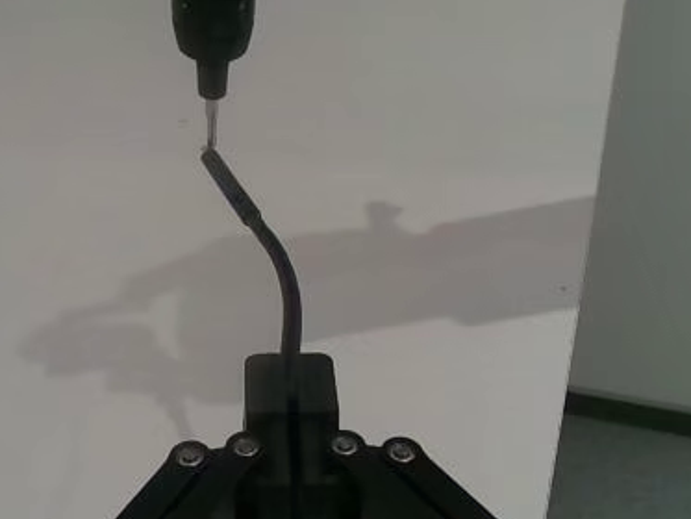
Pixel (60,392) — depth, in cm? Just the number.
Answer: 33.7
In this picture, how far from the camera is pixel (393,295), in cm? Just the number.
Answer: 36.2
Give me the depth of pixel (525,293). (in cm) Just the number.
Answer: 35.6
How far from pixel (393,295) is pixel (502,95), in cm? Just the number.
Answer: 17.7
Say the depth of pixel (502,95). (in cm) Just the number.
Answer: 47.2
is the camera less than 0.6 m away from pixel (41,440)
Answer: Yes.
